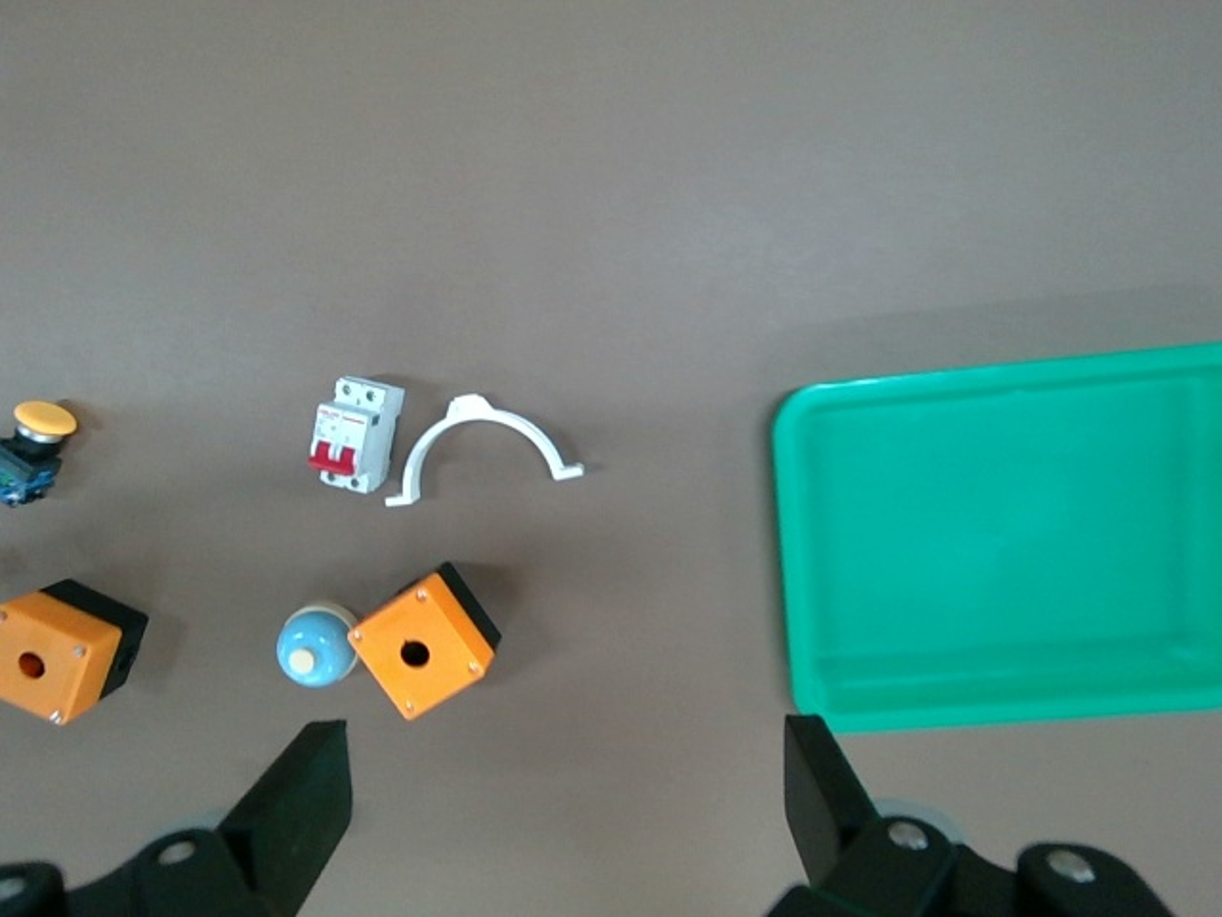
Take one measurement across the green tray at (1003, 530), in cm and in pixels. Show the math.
Real span ≈ 26.3 cm
Edges: (995, 365), (1019, 719)
Span in pixels = √((1019 − 995)² + (719 − 365)²) = 355 px
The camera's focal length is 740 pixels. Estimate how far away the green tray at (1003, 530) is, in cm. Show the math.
Depth = focal length × real span ÷ span in pixels = 740 × 26.3 ÷ 355 = 54.8 cm
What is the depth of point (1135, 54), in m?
0.486
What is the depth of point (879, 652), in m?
0.568
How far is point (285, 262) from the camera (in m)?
0.550
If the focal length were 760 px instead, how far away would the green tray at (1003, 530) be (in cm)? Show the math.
Depth = focal length × real span ÷ span in pixels = 760 × 26.3 ÷ 355 = 56.3 cm
